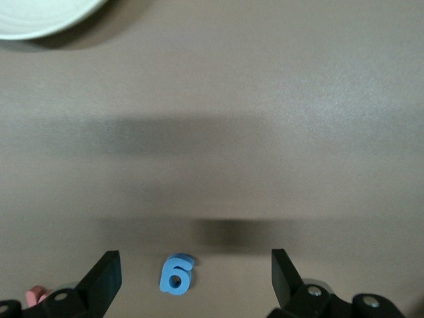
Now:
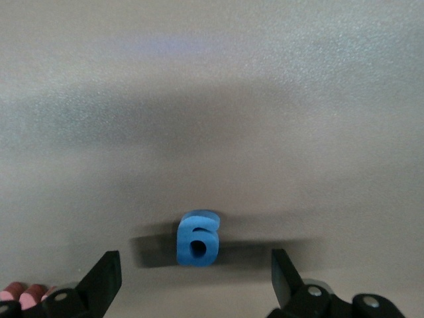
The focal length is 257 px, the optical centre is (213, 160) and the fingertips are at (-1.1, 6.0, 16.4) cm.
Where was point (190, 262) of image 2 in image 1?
[169, 289]
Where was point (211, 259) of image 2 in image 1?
[183, 290]
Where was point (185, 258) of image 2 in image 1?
[165, 286]
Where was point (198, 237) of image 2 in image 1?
[177, 273]
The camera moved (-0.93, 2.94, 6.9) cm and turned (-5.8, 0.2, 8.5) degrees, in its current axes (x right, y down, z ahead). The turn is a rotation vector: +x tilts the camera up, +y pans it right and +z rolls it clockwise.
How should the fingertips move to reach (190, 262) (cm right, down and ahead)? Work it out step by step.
Match in image 1: (169, 289)
Lens distortion: small
Corrected for the turn = (169, 289) rotated by (5.8, -0.2, -8.5) degrees = (187, 263)
Shift in x = 187 − 190 = -3 px, too small to triangulate
Depth ≈ 14.5 cm
Right of the camera = (x − centre x) × depth / focal length = (190 − 213) × 14.5 / 257 = -1.3 cm
Down from the camera = (y − centre y) × depth / focal length = (262 − 160) × 14.5 / 257 = 5.8 cm
From the fingertips = (right, down, depth) − fingertips = (-1.3, 5.8, 14.5) − (-1.1, 6.0, 16.4) = (-0.2, -0.2, -1.9) cm
Would the fingertips close on that exact spot? yes
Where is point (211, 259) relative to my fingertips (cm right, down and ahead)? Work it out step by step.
Match in image 1: (183, 290)
Lens distortion: small
Corrected for the turn = (183, 290) rotated by (5.8, -0.2, -8.5) degrees = (200, 262)
Shift in x = 200 − 211 = -11 px
Pixels from centre = 200 − 213 = -13 px
Depth = (focal length × move right − pixels from centre × move ahead) / shift = (257 × (-0.93) − (-13) × 6.9) / (-11) = (-239.01 − (-89.7)) / (-11) = -149.31 / (-11) = 13.6 cm
Right of the camera = (x − centre x) × depth / focal length = (211 − 213) × 13.6 / 257 = -0.1 cm
Down from the camera = (y − centre y) × depth / focal length = (259 − 160) × 13.6 / 257 = 5.2 cm
From the fingertips = (right, down, depth) − fingertips = (-0.1, 5.2, 13.6) − (-1.1, 6.0, 16.4) = (1.0, -0.8, -2.8) cm
Would the fingertips close on that exact spot? maybe
